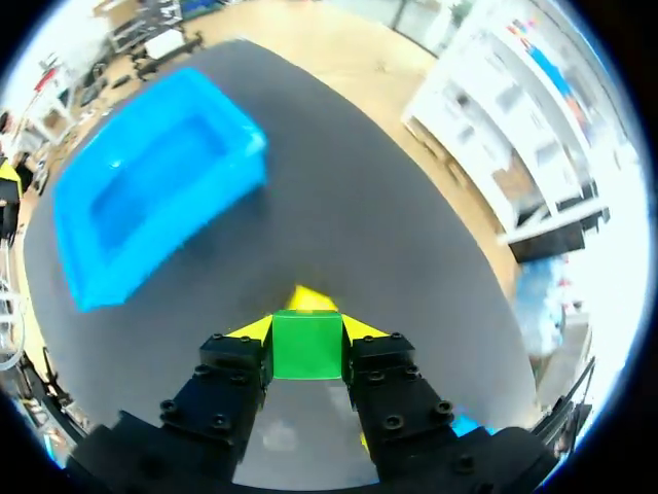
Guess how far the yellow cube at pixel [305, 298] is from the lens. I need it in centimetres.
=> Roughly 16.8 centimetres from the viewpoint.
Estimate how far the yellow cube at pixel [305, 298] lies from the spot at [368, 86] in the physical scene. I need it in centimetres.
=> Roughly 155.5 centimetres.
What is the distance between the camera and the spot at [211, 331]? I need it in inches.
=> Depth: 7.0 inches.
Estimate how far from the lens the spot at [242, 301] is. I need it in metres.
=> Around 0.187 metres.
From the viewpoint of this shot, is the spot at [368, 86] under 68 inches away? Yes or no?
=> Yes
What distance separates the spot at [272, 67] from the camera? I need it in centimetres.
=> 25.9 centimetres from the camera.
